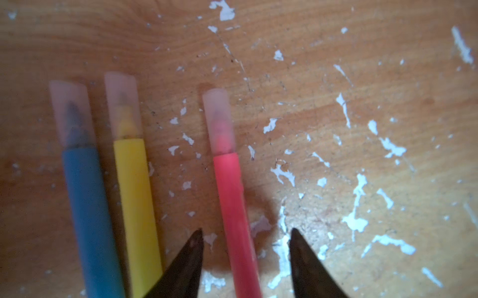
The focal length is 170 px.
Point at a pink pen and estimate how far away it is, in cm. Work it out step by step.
Position in the image: (243, 259)
Opposite edges: (219, 196), (243, 192)
Span in the image = √((243 − 219)² + (196 − 192)²) = 24 px
True span ≈ 1.5 cm
Depth = focal length × true span ÷ span in the image = 170 × 1.5 ÷ 24 = 10.6 cm
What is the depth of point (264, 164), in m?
0.111
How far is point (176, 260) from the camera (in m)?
0.071
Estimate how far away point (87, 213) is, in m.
0.091
